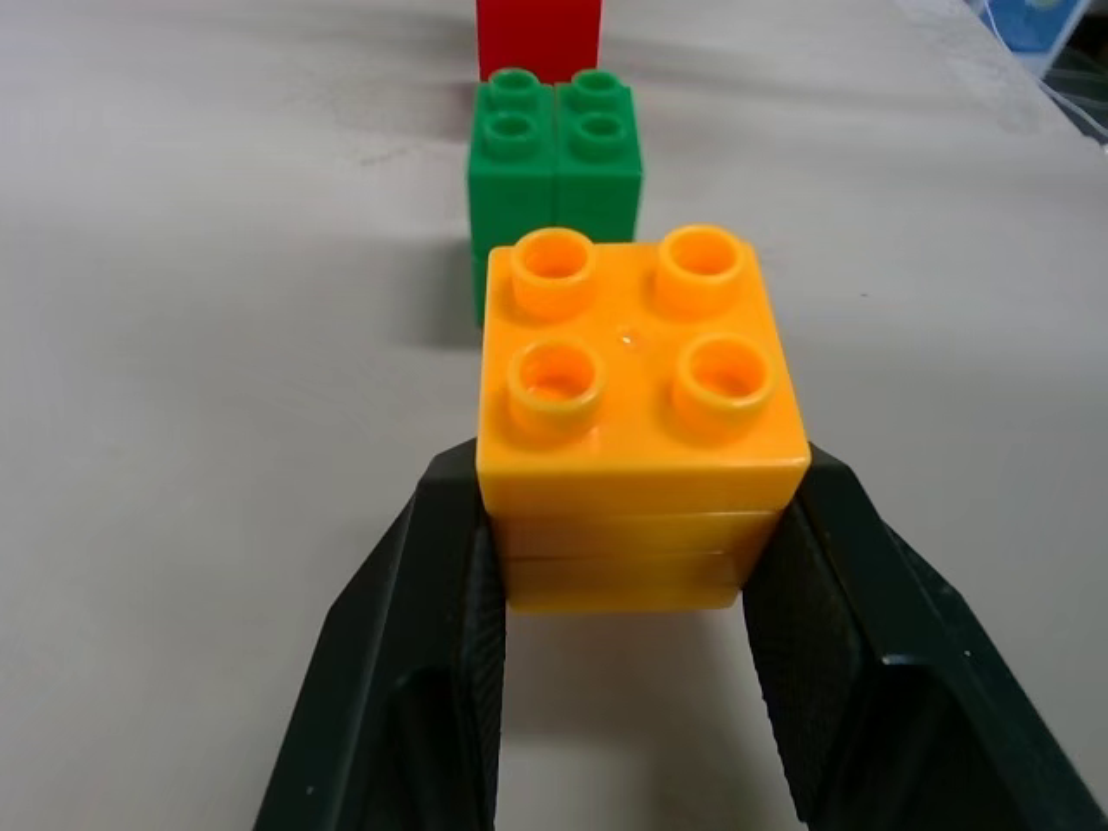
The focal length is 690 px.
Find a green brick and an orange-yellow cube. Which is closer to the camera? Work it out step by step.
Green brick: pixel (598, 186), depth ≈ 12.8 cm
Orange-yellow cube: pixel (636, 390), depth ≈ 7.1 cm
Compare the depths: 7.1 < 12.8
Closer to the camera: orange-yellow cube
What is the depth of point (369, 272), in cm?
16.1
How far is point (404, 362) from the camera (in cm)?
14.3
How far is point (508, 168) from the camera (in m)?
0.13
